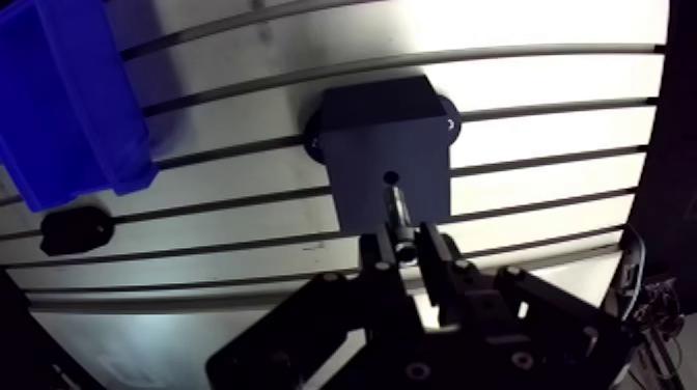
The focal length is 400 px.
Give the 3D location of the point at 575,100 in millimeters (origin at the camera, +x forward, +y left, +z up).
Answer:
(272, -196, 80)

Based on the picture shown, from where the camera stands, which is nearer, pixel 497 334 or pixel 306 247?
pixel 497 334

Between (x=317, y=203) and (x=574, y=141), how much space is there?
0.759ft

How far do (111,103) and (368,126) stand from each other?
0.18 metres

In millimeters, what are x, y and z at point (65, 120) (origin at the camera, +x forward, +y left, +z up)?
(287, 235, 69)

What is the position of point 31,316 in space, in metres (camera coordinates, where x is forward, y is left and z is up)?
(0.459, 0.461, -0.180)

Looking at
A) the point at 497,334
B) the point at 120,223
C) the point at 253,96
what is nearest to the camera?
the point at 497,334

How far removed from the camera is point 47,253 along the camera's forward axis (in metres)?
0.34

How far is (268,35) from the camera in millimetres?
254

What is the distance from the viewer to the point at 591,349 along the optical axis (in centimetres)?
9.5

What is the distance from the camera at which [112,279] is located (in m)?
0.41

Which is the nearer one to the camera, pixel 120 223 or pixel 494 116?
pixel 494 116

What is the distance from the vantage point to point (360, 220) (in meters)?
0.26

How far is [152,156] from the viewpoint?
12.34 inches

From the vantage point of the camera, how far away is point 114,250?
38.3 centimetres

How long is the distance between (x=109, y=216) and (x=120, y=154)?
13.8 cm

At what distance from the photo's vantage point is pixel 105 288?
0.43 m

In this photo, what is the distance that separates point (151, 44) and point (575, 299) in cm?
30.4

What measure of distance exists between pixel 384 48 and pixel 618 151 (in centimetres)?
24.6

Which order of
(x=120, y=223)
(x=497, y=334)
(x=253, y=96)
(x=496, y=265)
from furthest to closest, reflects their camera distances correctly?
1. (x=496, y=265)
2. (x=120, y=223)
3. (x=253, y=96)
4. (x=497, y=334)

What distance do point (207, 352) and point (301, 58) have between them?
0.39m

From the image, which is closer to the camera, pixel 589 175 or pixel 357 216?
pixel 357 216

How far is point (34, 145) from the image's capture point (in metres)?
0.26
